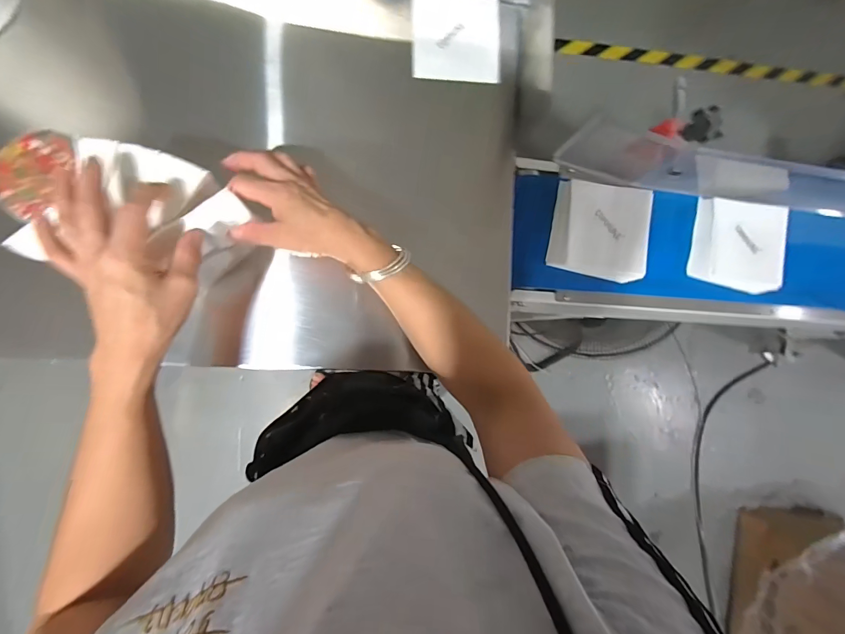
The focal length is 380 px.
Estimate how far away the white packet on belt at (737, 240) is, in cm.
54.7
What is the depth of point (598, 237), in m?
0.487
